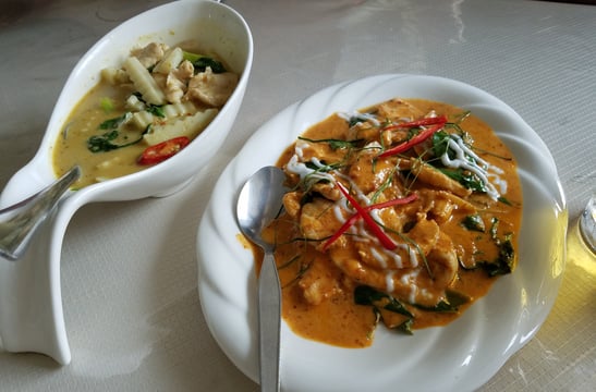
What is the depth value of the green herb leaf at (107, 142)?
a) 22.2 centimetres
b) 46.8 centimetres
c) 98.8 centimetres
b
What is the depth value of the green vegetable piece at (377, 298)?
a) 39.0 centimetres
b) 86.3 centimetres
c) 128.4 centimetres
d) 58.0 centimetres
a
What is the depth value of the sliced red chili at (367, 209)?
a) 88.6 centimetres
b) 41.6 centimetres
b
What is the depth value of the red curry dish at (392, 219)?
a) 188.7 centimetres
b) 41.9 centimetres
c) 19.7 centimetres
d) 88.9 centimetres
b
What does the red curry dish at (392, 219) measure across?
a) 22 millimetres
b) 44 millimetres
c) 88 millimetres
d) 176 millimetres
d
